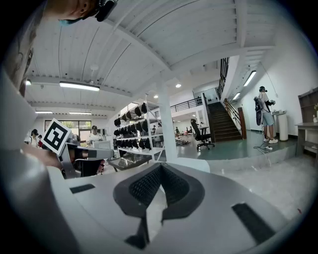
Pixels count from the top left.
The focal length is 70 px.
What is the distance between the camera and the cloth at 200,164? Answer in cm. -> About 70.1 centimeters
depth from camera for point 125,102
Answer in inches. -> About 132.6 inches
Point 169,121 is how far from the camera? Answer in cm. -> About 193.4 centimeters
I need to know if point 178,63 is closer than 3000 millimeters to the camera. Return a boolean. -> True
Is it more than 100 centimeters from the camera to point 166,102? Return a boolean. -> True
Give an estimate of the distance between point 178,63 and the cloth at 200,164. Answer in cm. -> About 230.2 centimeters
